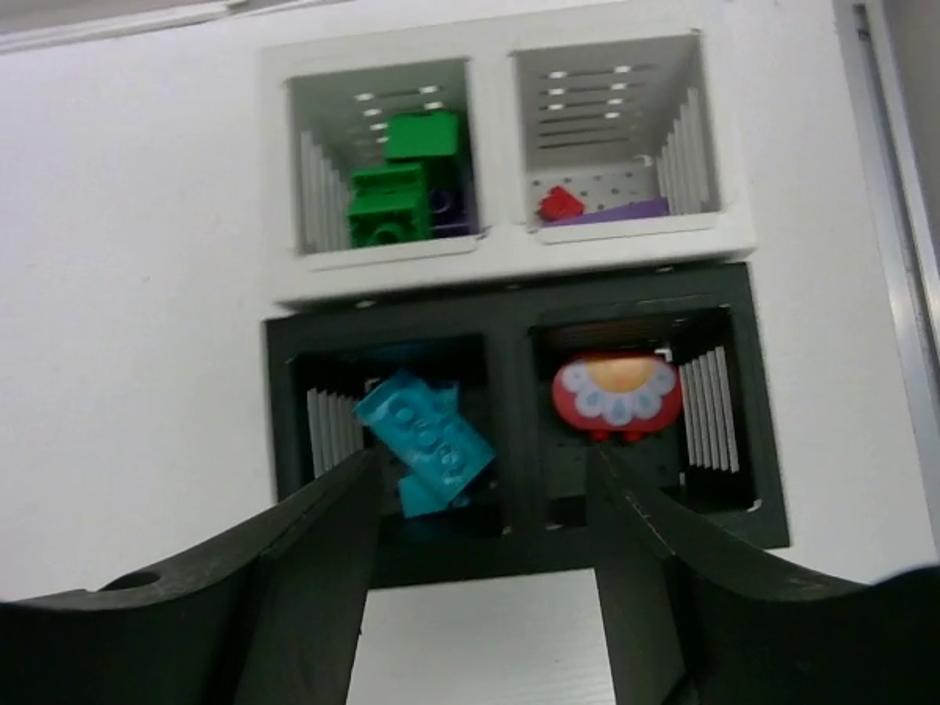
Suppose a hand presses on the camera-view right side of the purple lego @ (646, 207) and shoves it sideways; will the purple lego @ (646, 207) go toward the gripper or away from the gripper?
toward the gripper
To reach the purple lego @ (646, 207) from the image centre, should the gripper move towards or away from the image's right edge?
towards
